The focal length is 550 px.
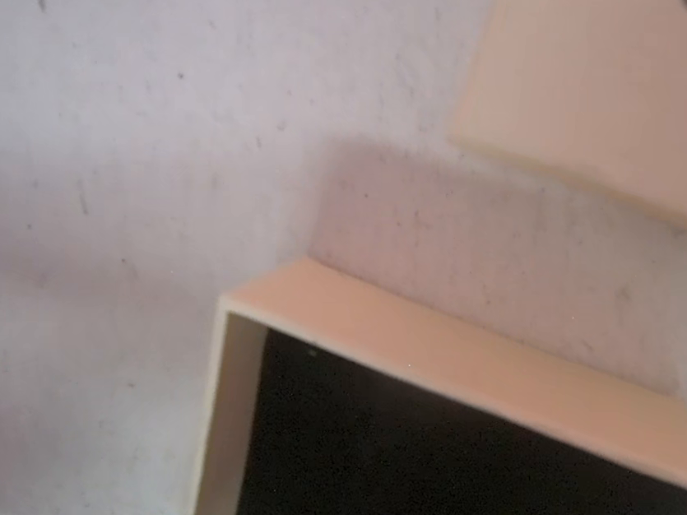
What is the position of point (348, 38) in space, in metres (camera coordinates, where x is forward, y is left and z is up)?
(0.113, -0.002, 0.039)

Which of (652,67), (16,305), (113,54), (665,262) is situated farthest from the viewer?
(16,305)

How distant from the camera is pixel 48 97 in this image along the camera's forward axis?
0.454 ft

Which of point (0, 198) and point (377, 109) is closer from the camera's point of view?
point (377, 109)

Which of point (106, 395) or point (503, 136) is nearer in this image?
point (503, 136)

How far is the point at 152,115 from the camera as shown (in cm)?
13.1

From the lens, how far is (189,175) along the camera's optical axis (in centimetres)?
13.0

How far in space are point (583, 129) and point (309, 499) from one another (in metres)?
0.091

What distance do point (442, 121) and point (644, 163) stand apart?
0.042 metres

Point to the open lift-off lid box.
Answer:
[210, 508]

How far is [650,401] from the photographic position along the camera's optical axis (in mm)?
98

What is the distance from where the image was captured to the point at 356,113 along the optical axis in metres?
0.115

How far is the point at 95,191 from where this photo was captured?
0.456 ft

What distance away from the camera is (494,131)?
0.285 feet

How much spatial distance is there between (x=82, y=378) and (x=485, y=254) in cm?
10.3

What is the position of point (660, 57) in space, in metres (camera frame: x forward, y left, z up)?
(0.076, -0.047, 0.028)

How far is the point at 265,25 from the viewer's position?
119mm

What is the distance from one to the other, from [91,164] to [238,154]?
35 mm
